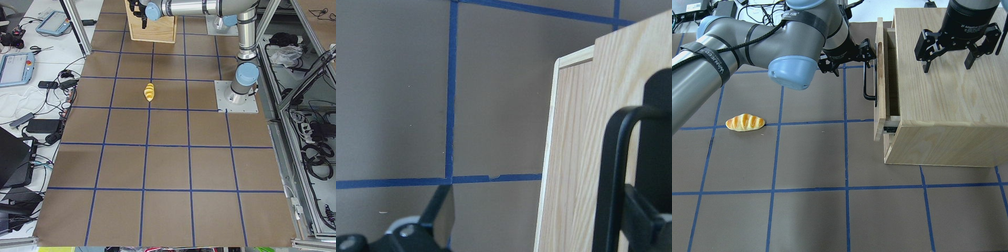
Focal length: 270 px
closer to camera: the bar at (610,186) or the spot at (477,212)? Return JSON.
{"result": "bar at (610,186)"}

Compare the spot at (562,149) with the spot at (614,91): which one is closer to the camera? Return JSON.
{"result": "spot at (614,91)"}

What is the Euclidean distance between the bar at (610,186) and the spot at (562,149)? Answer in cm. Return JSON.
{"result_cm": 20.3}

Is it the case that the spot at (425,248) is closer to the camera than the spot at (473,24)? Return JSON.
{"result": true}

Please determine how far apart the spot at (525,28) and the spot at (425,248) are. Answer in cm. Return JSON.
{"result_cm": 33.1}

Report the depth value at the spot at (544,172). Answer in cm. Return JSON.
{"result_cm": 38.5}

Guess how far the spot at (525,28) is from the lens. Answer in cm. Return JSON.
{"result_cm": 36.6}

